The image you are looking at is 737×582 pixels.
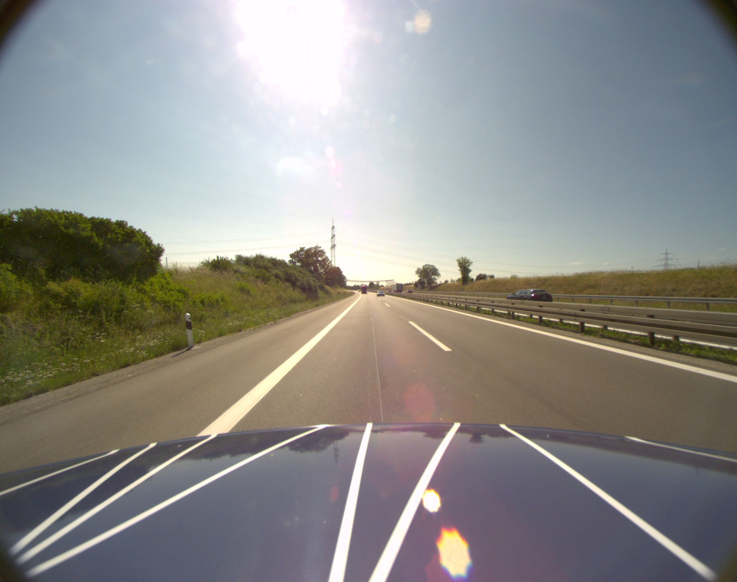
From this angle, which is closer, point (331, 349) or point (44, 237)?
point (331, 349)

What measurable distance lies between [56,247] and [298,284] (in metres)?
24.0

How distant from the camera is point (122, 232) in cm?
1208

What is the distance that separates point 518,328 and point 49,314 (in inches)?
613

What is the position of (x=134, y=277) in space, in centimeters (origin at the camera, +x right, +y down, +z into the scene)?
(-1095, -76, 1205)

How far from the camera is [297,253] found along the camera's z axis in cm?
4947

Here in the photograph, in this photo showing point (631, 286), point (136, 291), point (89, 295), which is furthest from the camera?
point (631, 286)

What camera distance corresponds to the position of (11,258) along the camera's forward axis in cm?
873

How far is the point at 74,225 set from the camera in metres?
10.0

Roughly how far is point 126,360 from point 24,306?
4132mm

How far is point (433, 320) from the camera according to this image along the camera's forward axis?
1374cm

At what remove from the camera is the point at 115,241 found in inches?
447

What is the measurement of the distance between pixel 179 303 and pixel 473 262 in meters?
68.8

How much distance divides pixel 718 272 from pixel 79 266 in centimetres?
3900

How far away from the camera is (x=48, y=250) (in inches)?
362

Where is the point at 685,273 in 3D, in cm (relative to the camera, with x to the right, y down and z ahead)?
(2535, -163, 2080)

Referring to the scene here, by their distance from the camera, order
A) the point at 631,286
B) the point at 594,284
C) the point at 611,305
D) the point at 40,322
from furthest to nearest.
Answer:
the point at 594,284 → the point at 631,286 → the point at 611,305 → the point at 40,322

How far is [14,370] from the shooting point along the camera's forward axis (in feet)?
17.7

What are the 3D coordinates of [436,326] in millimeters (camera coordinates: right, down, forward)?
(2932, 1430, 11344)

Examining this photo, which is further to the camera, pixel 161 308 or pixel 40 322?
pixel 161 308

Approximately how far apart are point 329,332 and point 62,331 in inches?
309

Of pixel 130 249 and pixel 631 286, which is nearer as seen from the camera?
pixel 130 249

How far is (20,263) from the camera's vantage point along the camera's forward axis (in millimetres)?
8733
